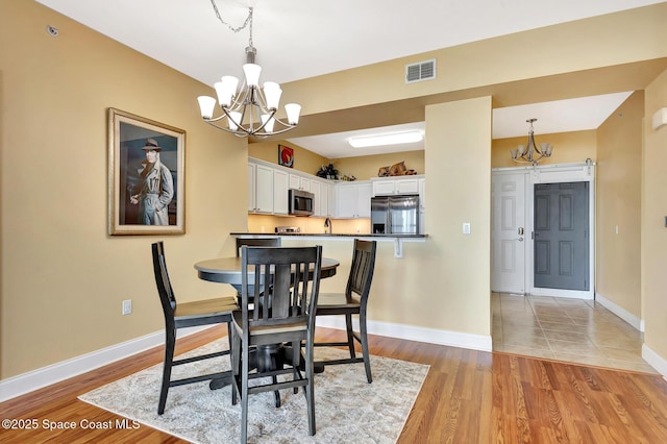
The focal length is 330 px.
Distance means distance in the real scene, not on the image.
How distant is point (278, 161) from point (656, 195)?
456cm

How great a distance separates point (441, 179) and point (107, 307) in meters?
3.15

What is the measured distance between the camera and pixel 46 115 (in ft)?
7.73

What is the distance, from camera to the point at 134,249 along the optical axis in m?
2.93

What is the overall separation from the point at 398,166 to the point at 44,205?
528 cm

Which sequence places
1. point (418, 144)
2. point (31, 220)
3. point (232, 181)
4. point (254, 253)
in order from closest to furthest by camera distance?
point (254, 253)
point (31, 220)
point (232, 181)
point (418, 144)

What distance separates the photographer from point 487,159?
3.02 meters

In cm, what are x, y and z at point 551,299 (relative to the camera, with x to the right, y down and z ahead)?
(342, 121, 518)

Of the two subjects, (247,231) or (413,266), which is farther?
(247,231)

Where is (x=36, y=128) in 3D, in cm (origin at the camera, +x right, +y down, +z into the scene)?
(-206, -65, 230)

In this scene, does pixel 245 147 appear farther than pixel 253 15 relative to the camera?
Yes

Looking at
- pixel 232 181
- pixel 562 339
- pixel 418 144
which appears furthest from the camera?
pixel 418 144

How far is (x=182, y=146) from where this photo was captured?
3.33 metres

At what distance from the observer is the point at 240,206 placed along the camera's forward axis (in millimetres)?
4125

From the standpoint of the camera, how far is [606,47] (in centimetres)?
247

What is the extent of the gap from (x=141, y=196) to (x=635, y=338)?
196 inches

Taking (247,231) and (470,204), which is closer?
(470,204)

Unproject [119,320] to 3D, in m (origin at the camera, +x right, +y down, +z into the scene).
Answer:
(-1.82, 0.84, 2.81)

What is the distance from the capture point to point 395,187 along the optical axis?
623cm

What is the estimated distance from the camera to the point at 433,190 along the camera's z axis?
3.24m

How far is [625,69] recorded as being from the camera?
2.51m

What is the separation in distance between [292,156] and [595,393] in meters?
4.92

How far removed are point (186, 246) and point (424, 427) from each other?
270 cm
